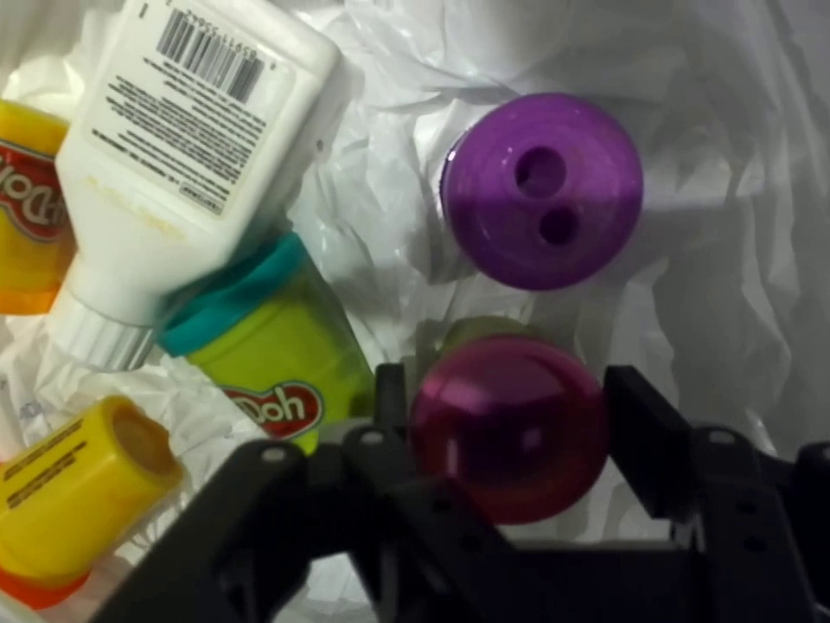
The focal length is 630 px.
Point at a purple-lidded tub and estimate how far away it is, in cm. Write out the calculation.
Pixel: (544, 165)
Endpoints: (468, 256), (620, 126)
Size in the image = √((620 - 468)² + (256 - 126)²) = 200 px
Physical size ≈ 4.5 cm
Depth = focal length × physical size / size in the image = 630 × 4.5 / 200 = 14.2 cm
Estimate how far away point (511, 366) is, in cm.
15.9
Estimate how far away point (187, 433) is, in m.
0.22
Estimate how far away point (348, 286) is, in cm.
19.1
